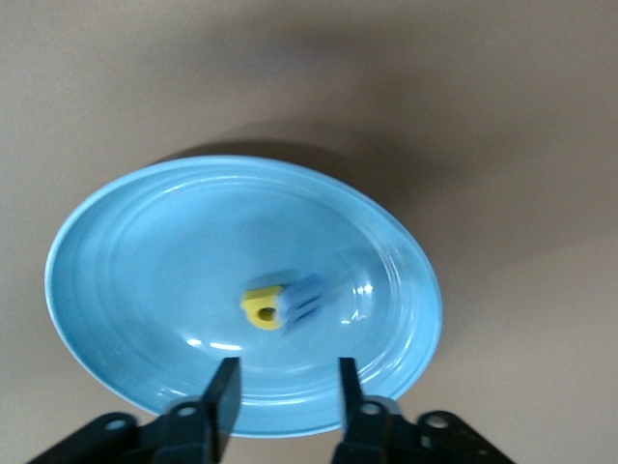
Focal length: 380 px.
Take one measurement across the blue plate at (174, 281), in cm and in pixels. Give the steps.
True span ~ 18.6 cm
Edges: (53, 243), (435, 347)
Apparent span = sqrt((435 - 53)**2 + (347 - 243)**2) = 396 px
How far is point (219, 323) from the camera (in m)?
0.21
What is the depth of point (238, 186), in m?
0.16
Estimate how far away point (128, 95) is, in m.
0.15
